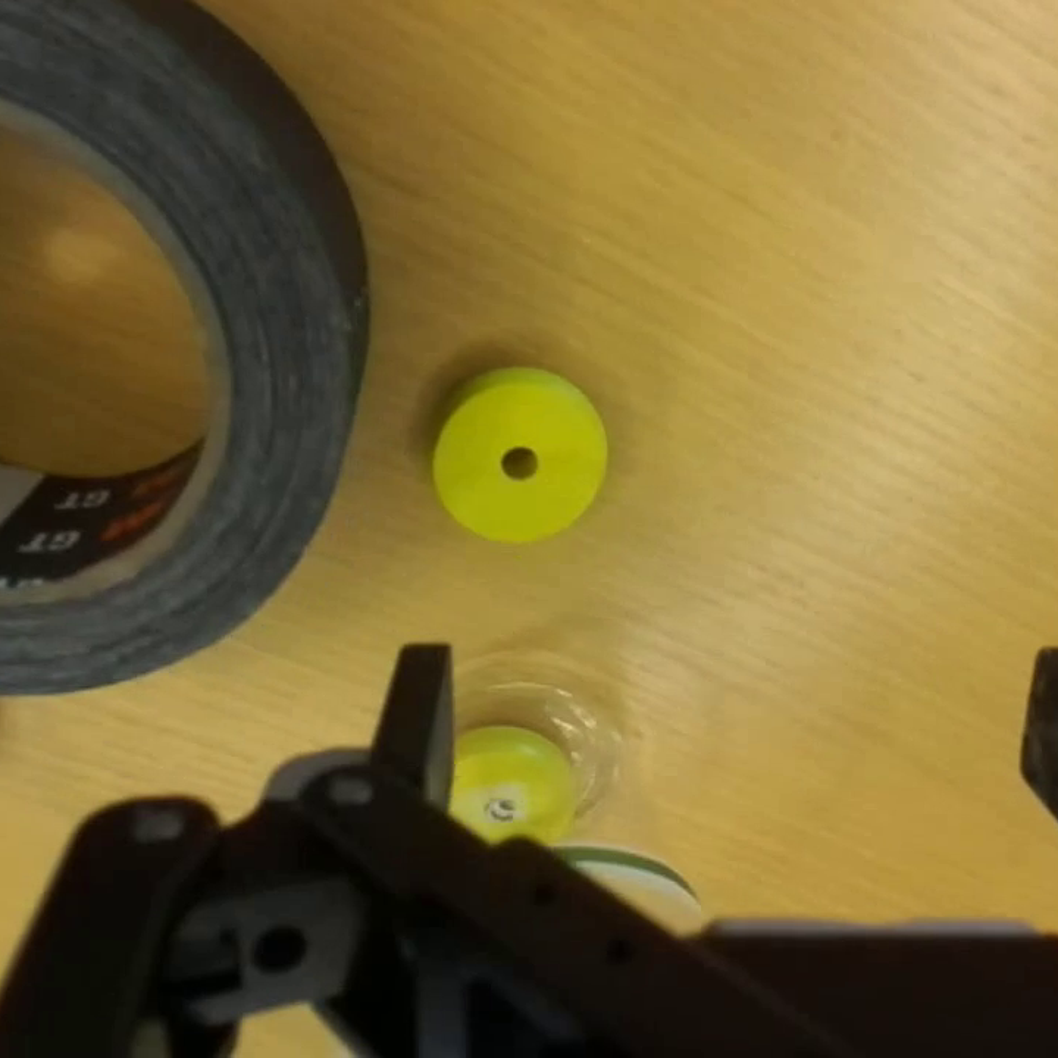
> Can the hand, opened 2 inches, get around the yellow disc at [519, 457]? Reply YES or NO.
YES
